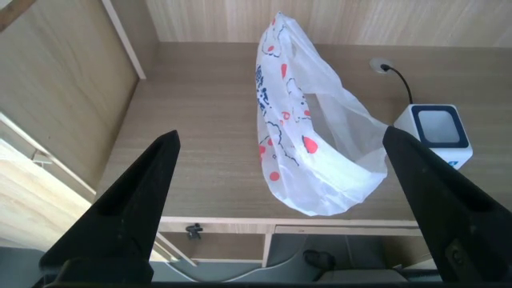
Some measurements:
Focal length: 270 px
Confirm or deny: the bag is wider than 400 mm.
no
depth of the bag
Roughly 398 mm.
